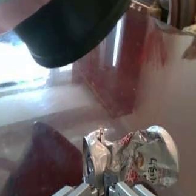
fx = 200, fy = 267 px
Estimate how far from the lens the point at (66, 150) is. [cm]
roughly 29.0 cm
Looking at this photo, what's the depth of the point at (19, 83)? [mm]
roughly 415 mm
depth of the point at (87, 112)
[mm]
roughly 374 mm
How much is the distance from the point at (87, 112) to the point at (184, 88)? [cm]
roughly 26.8 cm
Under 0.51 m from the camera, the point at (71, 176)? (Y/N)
Y
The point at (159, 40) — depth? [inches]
roughly 29.5 in
